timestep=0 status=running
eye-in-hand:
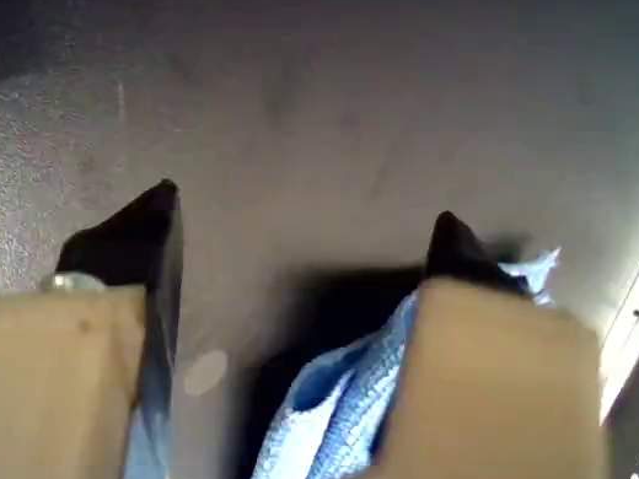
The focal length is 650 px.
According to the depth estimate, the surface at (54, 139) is ninety-six millimetres from the camera.
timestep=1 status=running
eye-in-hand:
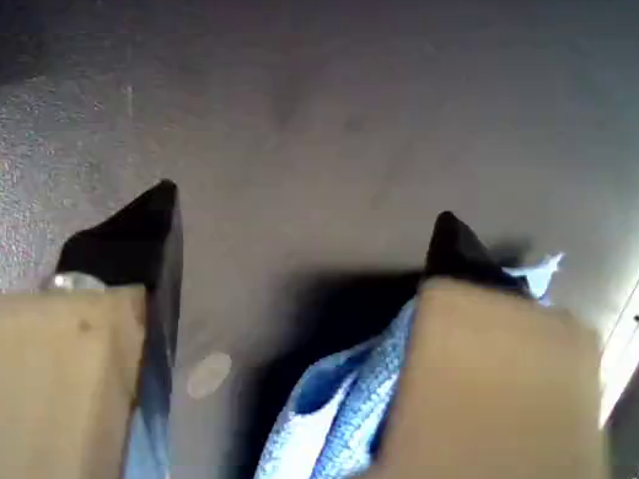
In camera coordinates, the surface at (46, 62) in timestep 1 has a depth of ninety millimetres.
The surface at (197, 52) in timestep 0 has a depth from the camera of one hundred five millimetres.
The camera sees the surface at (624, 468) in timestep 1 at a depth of six hundred twelve millimetres.
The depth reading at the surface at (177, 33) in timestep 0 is one hundred one millimetres.
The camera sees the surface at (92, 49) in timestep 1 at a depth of ninety-three millimetres.
